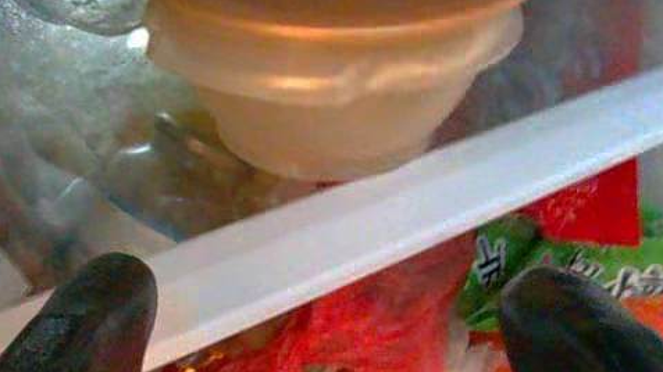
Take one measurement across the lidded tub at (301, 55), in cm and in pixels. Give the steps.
True size ≈ 10.6 cm
Edges: (150, 55), (503, 55)
Size in pixels = 503 - 150 = 353 px
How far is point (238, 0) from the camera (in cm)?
15.0
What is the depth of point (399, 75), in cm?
15.5
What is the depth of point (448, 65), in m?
0.161
